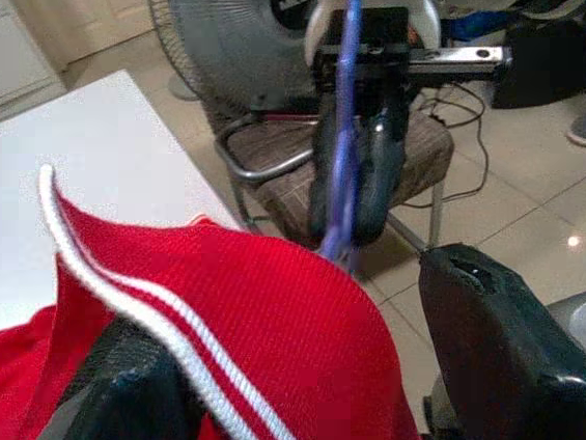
How far off is the spot at (291, 410) from whoever took this picture? I need it in cm.
Answer: 7.1 centimetres
Please give distance of the spot at (205, 260) from the spot at (147, 357). I need it in cm.
Answer: 2.2 centimetres
If you measured straight from the spot at (442, 259) to the spot at (176, 325) with a ruler, what would you get? I need it in cm.
Answer: 5.6 centimetres
Can you tell if the spot at (147, 357) is closer to the camera than the spot at (442, 259)? Yes or no?
Answer: Yes
